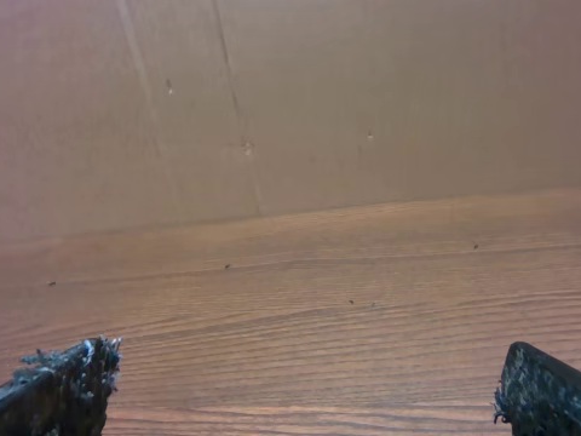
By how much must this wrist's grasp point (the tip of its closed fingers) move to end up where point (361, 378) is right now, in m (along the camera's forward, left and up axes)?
(0.228, -0.054, -0.099)

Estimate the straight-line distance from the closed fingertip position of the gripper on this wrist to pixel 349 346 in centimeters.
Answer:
28.1

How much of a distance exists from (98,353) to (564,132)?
2.132 ft

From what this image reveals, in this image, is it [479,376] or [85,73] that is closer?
[479,376]

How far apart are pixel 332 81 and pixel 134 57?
299 mm

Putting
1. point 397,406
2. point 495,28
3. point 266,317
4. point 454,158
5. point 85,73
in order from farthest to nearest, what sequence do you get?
point 85,73 → point 454,158 → point 495,28 → point 266,317 → point 397,406

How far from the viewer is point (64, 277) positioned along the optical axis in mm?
597

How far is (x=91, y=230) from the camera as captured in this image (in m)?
0.744

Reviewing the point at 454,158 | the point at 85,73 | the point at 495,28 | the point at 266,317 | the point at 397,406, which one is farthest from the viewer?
the point at 85,73

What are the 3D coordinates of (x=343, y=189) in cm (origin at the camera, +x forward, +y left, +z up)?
(63.2, -8.6, 4.6)

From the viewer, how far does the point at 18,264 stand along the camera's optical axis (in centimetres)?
67.2

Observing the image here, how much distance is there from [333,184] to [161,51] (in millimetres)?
327

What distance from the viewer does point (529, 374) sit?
81 mm

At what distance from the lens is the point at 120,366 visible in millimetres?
394

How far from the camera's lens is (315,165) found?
62.4cm

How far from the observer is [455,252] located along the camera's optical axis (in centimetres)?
46.3

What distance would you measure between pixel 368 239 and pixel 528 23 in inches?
14.03

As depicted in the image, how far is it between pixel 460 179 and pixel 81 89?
612mm

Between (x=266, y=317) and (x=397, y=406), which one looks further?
(x=266, y=317)

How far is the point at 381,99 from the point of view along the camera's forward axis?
0.567 meters

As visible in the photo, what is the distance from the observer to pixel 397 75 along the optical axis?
550 mm

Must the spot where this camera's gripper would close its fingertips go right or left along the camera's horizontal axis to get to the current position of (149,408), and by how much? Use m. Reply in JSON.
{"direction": "left", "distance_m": 0.124}

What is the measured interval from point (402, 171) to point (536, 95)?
213 mm

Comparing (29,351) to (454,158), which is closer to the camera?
(29,351)

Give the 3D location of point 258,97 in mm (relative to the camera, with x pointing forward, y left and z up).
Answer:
(595, 47, 182)

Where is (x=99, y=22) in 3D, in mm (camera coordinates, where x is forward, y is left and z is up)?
(588, 279, 287)

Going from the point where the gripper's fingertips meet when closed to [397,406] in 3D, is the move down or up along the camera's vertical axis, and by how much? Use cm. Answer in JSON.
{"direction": "down", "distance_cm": 10.8}
